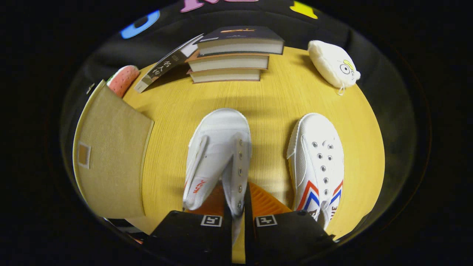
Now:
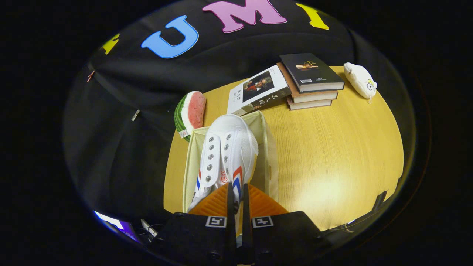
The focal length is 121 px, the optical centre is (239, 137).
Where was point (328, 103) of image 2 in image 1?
[254, 77]
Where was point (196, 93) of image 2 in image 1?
[127, 67]
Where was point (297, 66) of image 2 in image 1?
[222, 31]
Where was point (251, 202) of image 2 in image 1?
on the gripper
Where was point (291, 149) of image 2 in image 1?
[165, 136]
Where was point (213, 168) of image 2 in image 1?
moved
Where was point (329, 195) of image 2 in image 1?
hidden
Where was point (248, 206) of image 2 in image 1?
on the gripper
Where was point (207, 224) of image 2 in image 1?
on the gripper
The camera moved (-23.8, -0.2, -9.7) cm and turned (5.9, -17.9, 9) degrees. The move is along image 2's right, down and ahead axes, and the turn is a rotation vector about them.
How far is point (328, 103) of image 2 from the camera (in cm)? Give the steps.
In image 1: (254, 77)
Lens distortion: too large to triangulate
Depth ~ 34.0 cm
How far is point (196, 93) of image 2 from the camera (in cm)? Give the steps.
In image 1: (127, 67)
Lens distortion: too large to triangulate
Depth ~ 54.3 cm
